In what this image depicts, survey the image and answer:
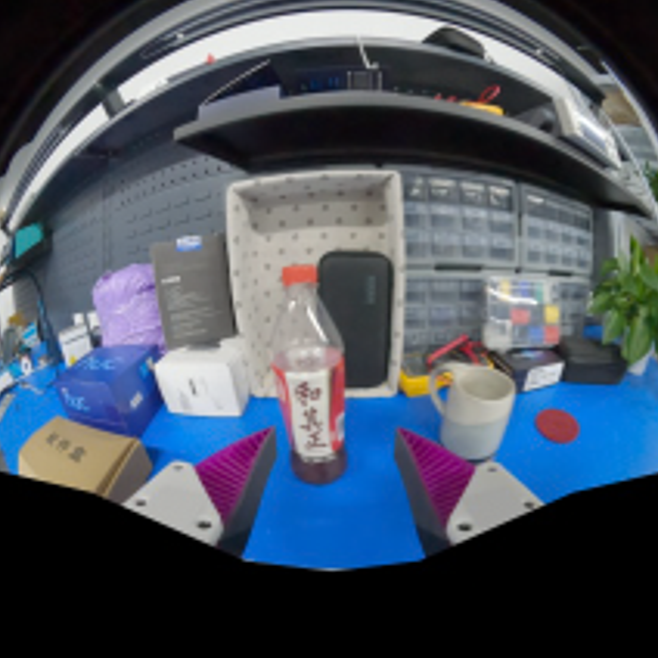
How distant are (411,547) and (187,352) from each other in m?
0.461

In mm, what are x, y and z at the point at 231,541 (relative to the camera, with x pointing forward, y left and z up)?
(60, 31, -67)

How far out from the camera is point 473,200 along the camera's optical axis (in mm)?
417

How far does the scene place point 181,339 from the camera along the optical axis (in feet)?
1.523

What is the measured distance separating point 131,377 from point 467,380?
519 mm

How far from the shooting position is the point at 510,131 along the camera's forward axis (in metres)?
0.249

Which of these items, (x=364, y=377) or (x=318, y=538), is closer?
(x=318, y=538)

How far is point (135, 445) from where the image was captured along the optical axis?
260 millimetres

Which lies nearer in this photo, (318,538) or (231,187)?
(318,538)

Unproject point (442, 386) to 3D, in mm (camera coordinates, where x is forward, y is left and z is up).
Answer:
(445, -200, -103)

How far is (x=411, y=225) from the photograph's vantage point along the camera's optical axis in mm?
448

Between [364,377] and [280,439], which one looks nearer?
[280,439]

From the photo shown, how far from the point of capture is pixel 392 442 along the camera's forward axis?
0.353 meters

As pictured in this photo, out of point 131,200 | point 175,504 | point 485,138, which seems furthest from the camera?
point 131,200

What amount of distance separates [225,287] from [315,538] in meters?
0.434

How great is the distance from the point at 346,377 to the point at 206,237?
1.155ft

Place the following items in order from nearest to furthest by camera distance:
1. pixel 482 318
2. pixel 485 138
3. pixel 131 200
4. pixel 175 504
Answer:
pixel 175 504 < pixel 485 138 < pixel 482 318 < pixel 131 200

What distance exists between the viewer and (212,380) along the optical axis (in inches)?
15.84

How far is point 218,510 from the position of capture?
0.227ft

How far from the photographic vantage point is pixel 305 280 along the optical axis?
240mm

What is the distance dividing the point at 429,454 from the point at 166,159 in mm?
851

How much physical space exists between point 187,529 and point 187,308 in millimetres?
471

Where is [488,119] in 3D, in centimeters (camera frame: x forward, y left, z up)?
(24.0, -22.8, 29.9)
